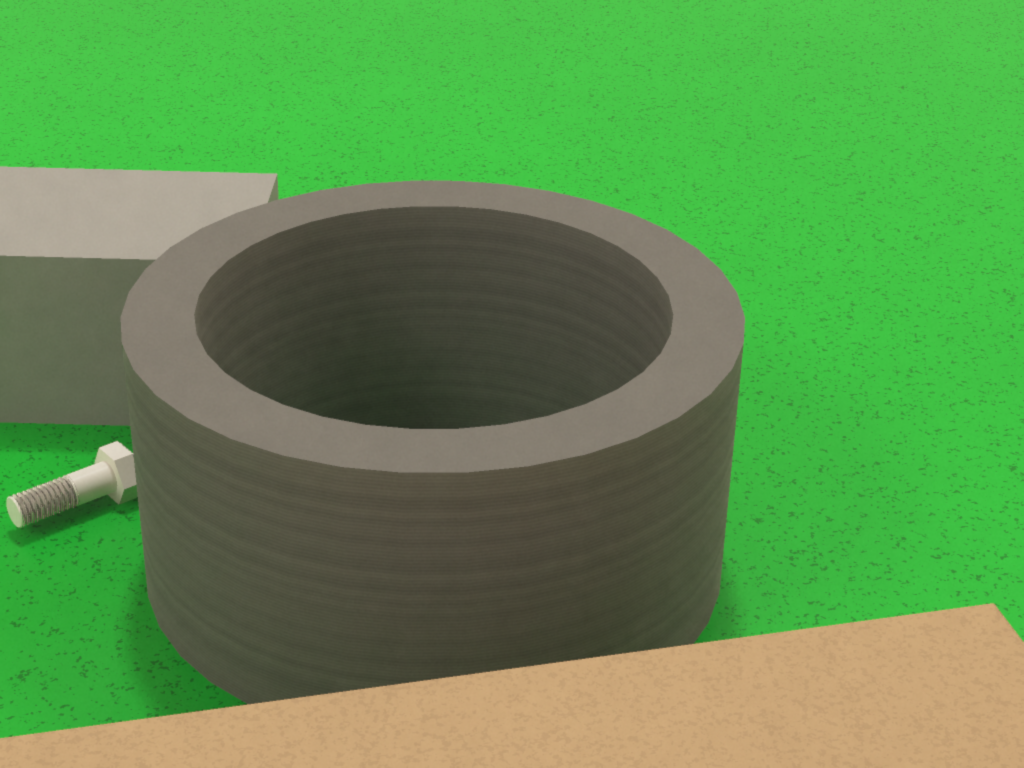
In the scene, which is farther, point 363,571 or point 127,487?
point 127,487

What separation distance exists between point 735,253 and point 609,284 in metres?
0.110

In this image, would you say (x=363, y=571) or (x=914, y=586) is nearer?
(x=363, y=571)

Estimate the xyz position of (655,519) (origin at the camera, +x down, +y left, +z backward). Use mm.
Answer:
(20, -21, -261)

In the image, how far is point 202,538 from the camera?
26.1 cm

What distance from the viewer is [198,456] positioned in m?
0.254

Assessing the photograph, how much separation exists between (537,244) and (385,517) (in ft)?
0.281

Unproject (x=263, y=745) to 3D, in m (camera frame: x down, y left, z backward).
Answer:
(0.043, 0.029, -0.210)

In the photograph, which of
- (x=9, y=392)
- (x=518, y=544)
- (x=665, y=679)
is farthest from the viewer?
(x=9, y=392)

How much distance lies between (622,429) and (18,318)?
5.28 inches

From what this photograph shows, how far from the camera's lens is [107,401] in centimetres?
33.8

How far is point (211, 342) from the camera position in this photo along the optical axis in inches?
11.57

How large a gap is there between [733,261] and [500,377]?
97 millimetres

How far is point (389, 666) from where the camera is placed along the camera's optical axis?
258 mm

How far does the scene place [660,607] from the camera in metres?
0.271

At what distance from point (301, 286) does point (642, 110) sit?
0.653 feet

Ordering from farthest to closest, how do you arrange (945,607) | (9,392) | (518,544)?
(9,392) → (945,607) → (518,544)

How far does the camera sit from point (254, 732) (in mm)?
212

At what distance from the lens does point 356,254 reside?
0.317 meters

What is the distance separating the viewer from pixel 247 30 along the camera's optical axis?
21.26 inches

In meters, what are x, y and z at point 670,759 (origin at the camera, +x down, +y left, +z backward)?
(0.044, -0.019, -0.209)

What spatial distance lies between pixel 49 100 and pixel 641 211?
17.2 centimetres

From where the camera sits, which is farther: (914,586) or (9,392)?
(9,392)
